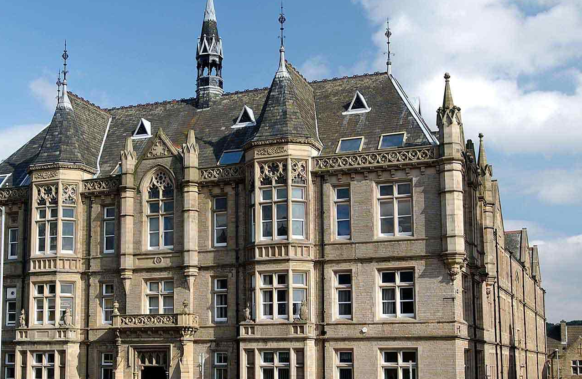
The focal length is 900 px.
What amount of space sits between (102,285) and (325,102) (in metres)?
15.4

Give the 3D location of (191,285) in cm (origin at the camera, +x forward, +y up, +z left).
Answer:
(4533, -485, 502)

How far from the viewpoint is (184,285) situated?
4565 cm

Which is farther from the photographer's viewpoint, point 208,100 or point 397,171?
point 208,100

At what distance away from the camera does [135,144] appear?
50.9 m

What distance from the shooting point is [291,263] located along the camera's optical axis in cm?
4247

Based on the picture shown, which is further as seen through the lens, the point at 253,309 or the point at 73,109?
the point at 73,109

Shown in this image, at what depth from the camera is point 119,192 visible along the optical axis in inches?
1871

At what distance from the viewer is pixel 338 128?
4620 centimetres

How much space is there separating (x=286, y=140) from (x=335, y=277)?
693cm

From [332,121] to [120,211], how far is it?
12192 millimetres

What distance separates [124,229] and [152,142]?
494 centimetres

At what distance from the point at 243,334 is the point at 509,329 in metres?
24.8

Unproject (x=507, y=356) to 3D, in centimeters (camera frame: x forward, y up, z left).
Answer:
(5646, -1035, -1338)

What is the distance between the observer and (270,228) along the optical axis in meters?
43.4

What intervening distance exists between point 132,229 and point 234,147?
6.87 meters

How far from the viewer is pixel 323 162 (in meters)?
43.9

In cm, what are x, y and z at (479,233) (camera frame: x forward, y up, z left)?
(4885, -235, -1005)

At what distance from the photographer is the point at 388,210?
4290 cm

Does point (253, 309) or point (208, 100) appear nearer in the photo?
point (253, 309)

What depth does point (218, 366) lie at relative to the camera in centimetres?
4440
